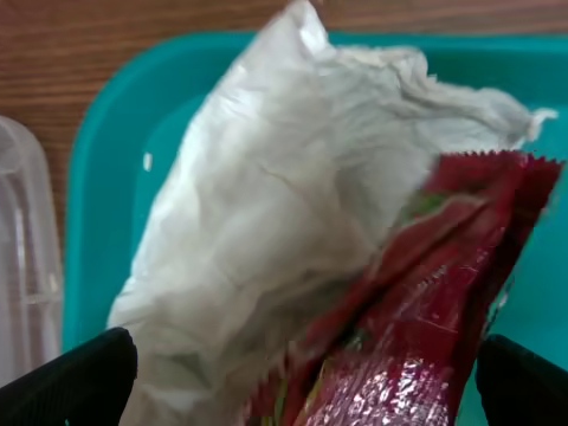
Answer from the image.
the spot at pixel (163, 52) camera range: 0.123 meters
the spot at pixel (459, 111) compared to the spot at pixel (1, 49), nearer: the spot at pixel (459, 111)
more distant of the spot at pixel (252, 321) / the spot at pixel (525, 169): the spot at pixel (252, 321)
